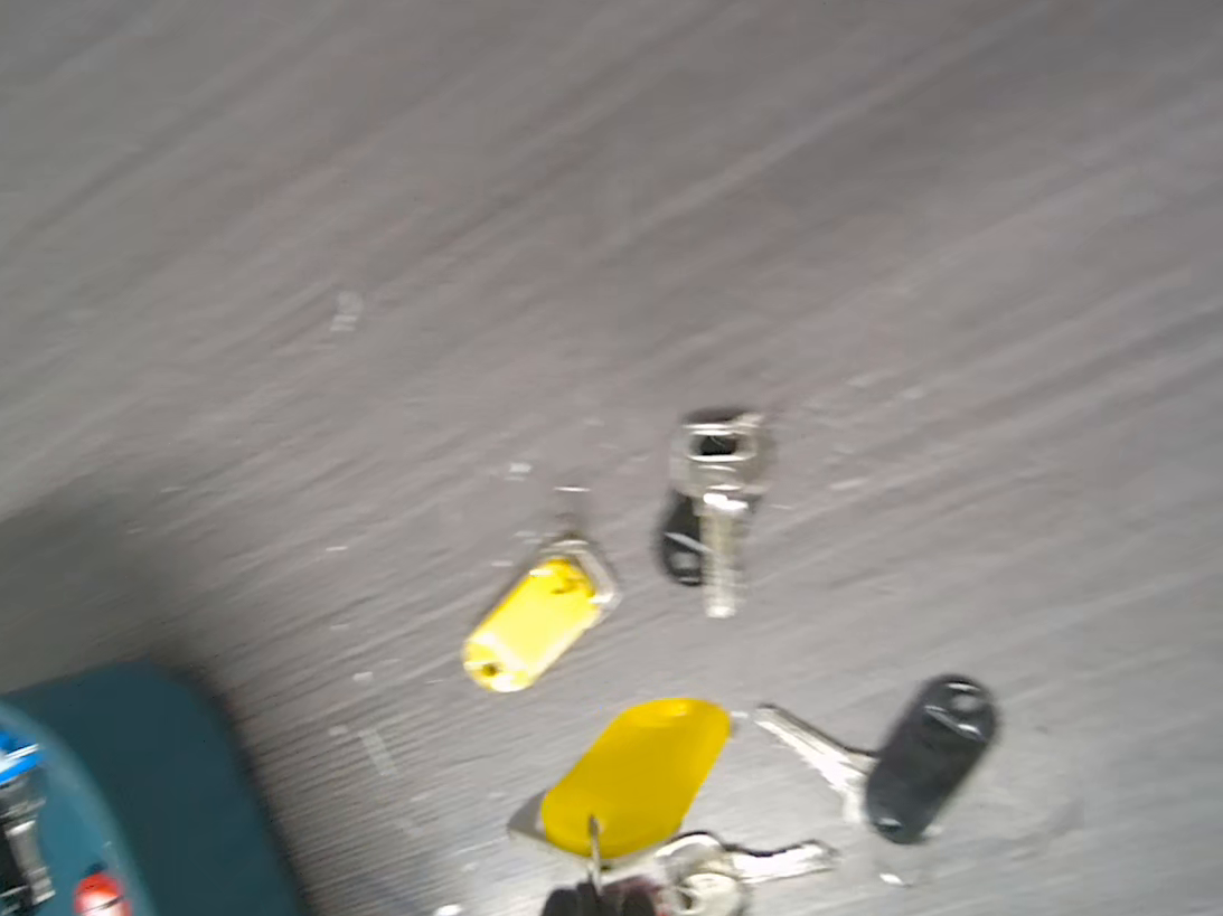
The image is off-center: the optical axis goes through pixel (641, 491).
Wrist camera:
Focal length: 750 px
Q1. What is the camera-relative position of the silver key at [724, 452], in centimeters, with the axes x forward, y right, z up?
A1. (21.7, 2.9, 1.2)

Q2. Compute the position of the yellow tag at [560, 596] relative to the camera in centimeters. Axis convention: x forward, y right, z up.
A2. (22.9, -1.9, -2.9)

